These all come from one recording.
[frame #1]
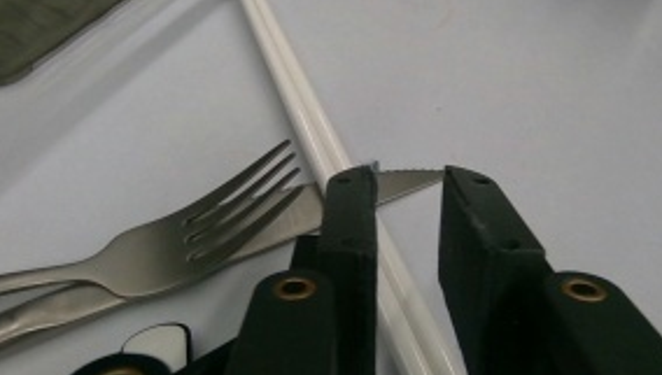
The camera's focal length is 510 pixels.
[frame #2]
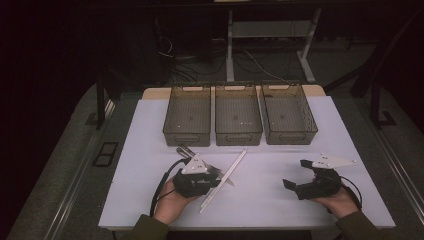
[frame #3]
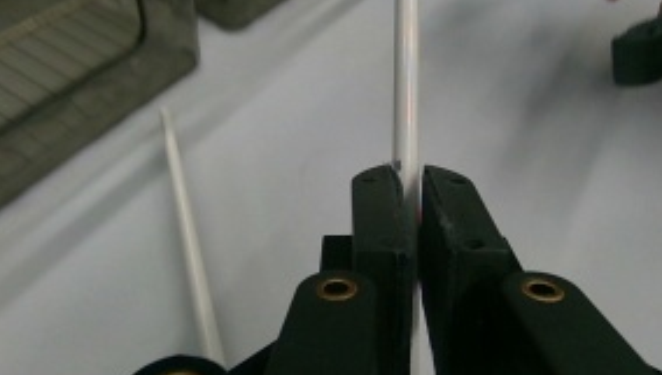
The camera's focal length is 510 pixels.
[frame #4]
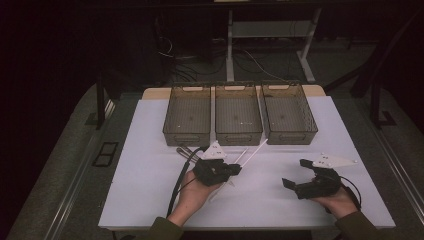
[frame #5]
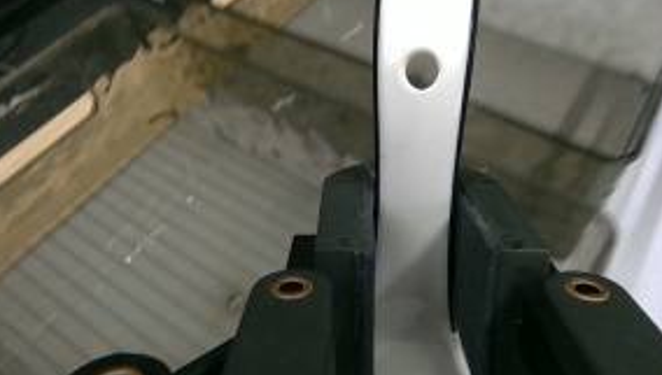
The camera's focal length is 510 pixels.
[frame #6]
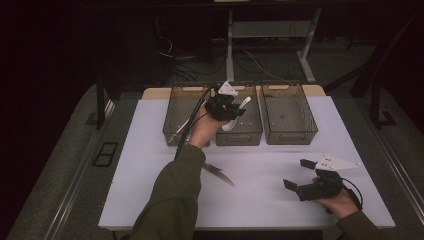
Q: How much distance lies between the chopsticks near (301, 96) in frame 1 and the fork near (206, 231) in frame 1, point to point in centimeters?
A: 6.2
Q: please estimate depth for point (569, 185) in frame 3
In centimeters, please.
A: 22.9
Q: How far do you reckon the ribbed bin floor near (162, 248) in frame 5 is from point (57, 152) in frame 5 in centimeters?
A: 7.6
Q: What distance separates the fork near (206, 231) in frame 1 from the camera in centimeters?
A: 14.9
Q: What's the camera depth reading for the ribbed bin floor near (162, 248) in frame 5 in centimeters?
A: 26.2
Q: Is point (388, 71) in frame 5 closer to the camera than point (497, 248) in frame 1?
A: No.
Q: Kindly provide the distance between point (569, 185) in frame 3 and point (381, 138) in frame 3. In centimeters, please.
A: 9.1
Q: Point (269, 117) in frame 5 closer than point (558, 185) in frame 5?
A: No.
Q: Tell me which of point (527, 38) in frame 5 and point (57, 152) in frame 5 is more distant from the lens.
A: point (527, 38) in frame 5
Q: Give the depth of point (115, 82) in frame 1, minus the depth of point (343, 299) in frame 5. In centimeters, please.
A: 10.7
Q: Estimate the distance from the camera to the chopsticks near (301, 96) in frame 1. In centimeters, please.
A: 18.2
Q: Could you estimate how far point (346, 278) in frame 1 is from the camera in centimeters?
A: 7.3
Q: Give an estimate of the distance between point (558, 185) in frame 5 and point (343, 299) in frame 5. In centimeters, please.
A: 14.6
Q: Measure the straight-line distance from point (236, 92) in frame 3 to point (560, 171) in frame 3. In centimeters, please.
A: 15.8
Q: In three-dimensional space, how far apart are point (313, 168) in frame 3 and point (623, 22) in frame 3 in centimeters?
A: 25.7
